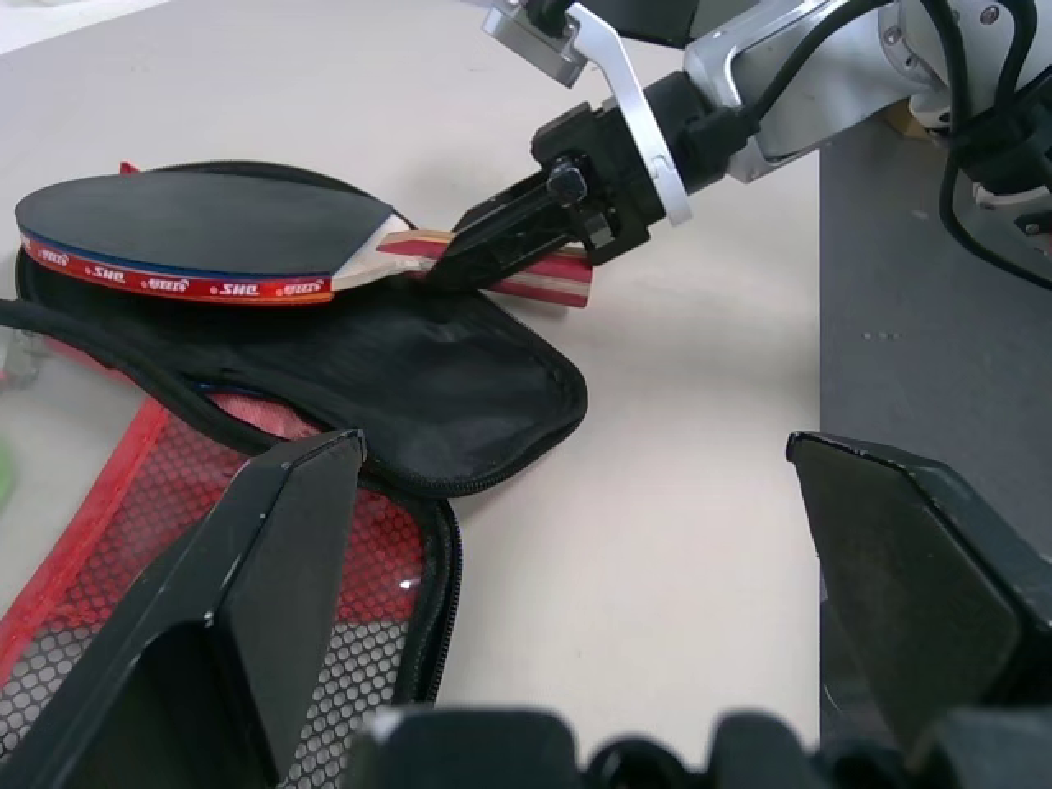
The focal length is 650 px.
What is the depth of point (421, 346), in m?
0.275
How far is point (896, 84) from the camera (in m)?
0.238
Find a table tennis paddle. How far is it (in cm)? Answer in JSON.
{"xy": [319, 234], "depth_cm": 29.1}
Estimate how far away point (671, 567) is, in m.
0.229
